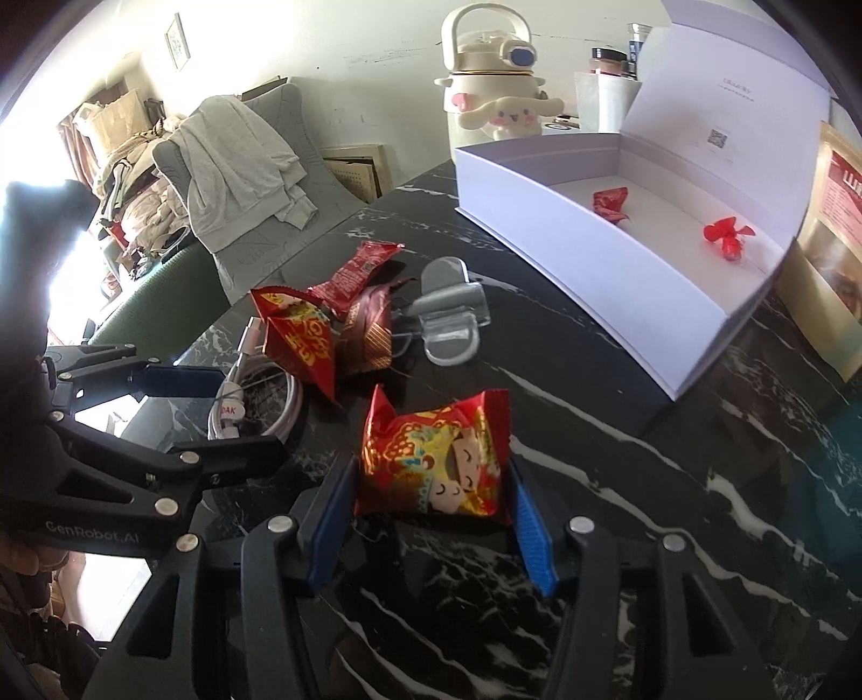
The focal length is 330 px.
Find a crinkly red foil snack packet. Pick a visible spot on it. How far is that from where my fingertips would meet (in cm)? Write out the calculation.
Where the fingertips would meet: at (431, 464), depth ≈ 12.9 cm
Crinkly red foil snack packet: at (437, 458), depth ≈ 10.5 cm
Forward = object depth - fingertip depth = 10.5 - 12.9 = -2.4 cm
Right of the fingertips ≈ 0.2 cm
Down from the fingertips ≈ -0.9 cm
Total distance = √(forward² + right² + down²) = √((-2.4)² + 0.2² + (-0.9)²) = 2.6 cm
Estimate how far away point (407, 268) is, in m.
0.21
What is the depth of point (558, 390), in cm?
14.4
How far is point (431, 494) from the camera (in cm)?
10.4
